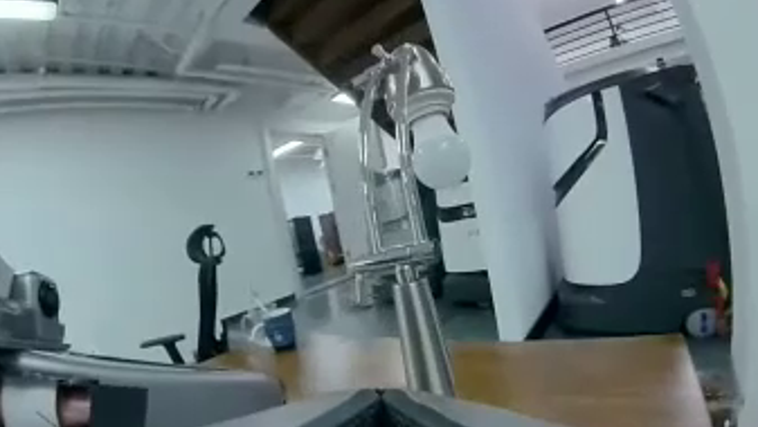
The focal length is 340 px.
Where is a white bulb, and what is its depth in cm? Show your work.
Position in the image: (439, 153)
Edge pixels: (440, 115), (440, 187)
Apparent size = 187 - 115 = 72 px
Physical size ≈ 6.0 cm
Distance from the camera = focal length · physical size / apparent size = 340 · 6.0 / 72 = 28.3 cm
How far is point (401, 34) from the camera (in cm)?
253.4
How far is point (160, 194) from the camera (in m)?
3.179
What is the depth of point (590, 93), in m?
1.210
